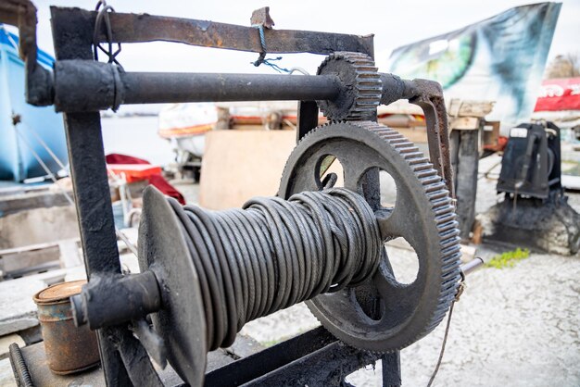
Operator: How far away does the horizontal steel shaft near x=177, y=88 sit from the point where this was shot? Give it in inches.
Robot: approx. 39.8 in
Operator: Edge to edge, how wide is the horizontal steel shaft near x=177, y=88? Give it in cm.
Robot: approx. 4.4 cm
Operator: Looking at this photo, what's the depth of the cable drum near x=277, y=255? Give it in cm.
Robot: approx. 105.9 cm
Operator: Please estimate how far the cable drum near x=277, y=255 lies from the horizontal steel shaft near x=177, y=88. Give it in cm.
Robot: approx. 32.2 cm
